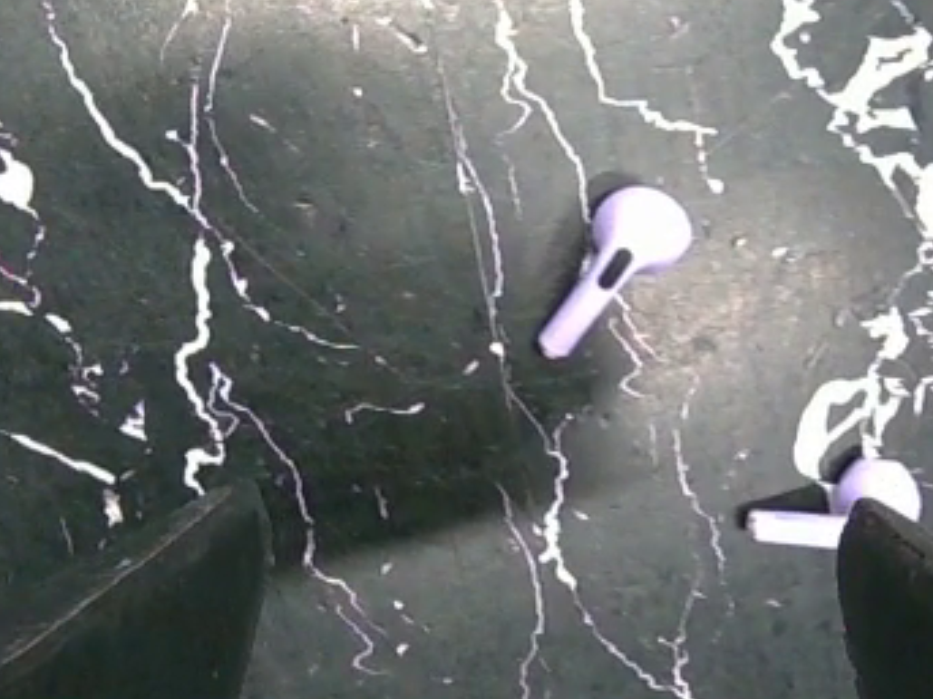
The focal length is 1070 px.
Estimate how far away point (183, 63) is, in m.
0.162
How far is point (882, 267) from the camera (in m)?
0.200
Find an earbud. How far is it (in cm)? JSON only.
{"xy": [787, 526], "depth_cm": 20.3}
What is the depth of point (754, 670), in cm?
21.8
